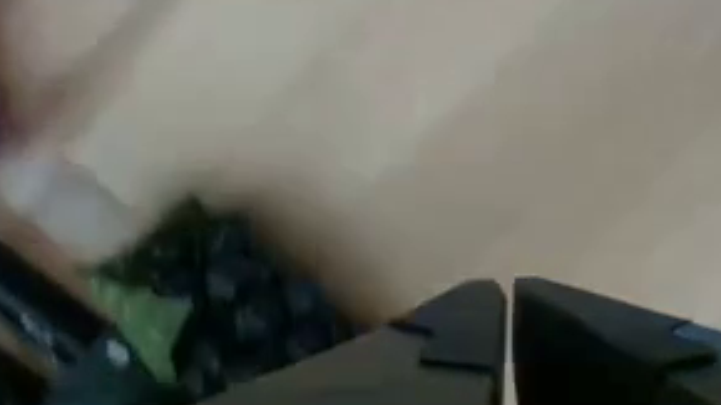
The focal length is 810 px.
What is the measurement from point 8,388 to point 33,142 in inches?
4.39

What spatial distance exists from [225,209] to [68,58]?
0.08 metres

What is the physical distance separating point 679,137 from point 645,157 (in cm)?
1.4

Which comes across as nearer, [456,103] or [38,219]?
[456,103]

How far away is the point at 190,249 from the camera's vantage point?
285mm

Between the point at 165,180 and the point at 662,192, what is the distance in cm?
18.5

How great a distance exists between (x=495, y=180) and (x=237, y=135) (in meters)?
0.10

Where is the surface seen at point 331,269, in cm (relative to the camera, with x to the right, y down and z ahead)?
(-1.1, 2.6, 31.9)

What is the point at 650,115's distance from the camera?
27.1 centimetres

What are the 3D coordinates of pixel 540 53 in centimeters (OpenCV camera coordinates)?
(6.1, -5.0, 26.7)

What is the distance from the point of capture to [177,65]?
0.944 feet

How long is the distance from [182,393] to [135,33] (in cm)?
12.7

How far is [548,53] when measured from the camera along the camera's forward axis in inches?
10.50

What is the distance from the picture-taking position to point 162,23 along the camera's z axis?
28.1 cm

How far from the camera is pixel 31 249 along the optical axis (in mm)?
336

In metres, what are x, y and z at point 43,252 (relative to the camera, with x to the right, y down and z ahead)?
(-0.127, 0.020, 0.336)

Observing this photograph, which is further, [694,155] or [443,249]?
[443,249]

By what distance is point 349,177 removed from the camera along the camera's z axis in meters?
0.30

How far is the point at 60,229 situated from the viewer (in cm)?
32.9

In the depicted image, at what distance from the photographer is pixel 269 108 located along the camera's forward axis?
29.1 centimetres

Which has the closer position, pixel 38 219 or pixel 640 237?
pixel 640 237
